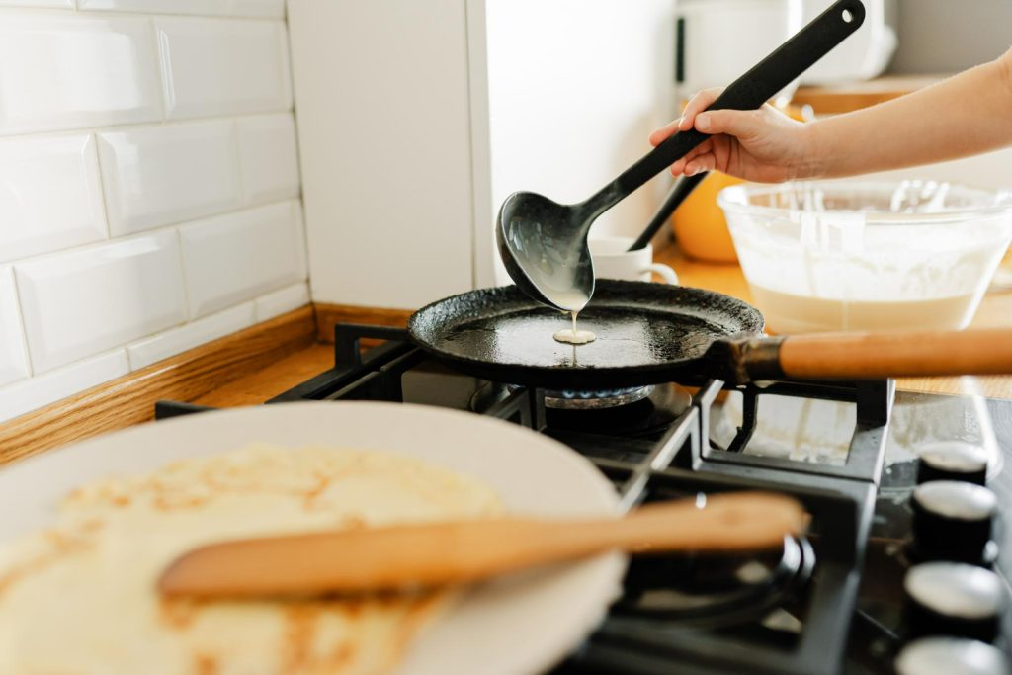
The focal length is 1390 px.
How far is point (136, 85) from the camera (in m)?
1.03
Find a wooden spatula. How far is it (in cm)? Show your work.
Location: (472, 548)
Edges: (159, 583), (801, 517)
Span in pixels = √((801 - 159)² + (583 - 517)²) = 645 px
Actual span ≈ 31.0 cm
Distance = focal length × actual span / span in pixels = 1390 × 31.0 / 645 = 66.8 cm
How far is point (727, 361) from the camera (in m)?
0.90
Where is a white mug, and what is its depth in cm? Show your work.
Location: (626, 260)
Edges: (590, 250), (677, 277)
Span in pixels = √((677 - 590)² + (277 - 250)²) = 91 px
Actual span ≈ 7.9 cm
Distance = focal length × actual span / span in pixels = 1390 × 7.9 / 91 = 120.7 cm
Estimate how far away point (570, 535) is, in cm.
66.1
